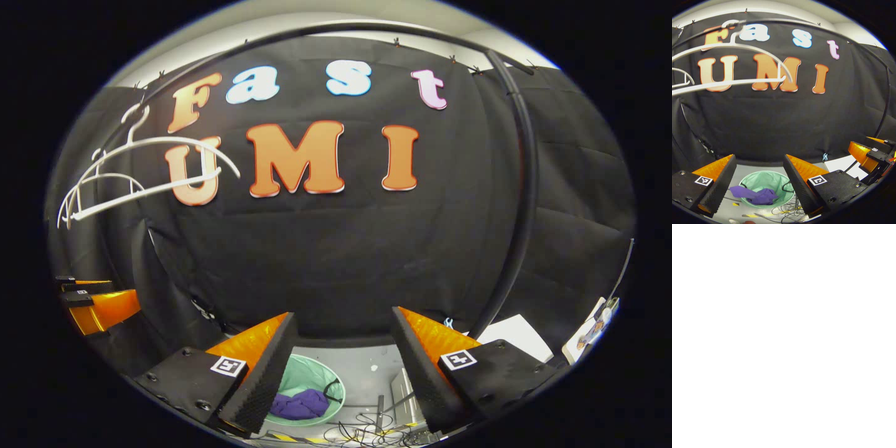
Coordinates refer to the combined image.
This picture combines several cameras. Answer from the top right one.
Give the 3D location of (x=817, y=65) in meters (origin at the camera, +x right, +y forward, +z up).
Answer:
(0.290, 0.681, 0.407)

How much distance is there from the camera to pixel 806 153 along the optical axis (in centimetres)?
115.1

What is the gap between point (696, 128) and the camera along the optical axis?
0.68 meters

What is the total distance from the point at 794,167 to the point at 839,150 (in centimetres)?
155.6

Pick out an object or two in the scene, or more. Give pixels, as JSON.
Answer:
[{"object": "purple clothes", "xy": [754, 195]}, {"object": "green laundry hamper", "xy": [776, 182]}]

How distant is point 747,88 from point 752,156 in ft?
2.82

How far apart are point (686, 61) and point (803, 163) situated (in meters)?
1.00

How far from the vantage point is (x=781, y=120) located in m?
0.84

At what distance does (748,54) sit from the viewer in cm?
53.3

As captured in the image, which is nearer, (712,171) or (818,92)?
(712,171)

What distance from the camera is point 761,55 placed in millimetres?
553

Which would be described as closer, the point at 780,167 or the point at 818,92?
the point at 818,92

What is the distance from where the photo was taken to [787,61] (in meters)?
0.61

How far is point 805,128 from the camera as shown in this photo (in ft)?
3.08

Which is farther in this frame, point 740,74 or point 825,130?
point 825,130

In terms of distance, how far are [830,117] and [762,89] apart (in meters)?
0.73

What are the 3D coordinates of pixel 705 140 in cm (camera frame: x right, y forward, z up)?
(-82.3, 77.5, -36.1)

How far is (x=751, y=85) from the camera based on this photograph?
652 mm
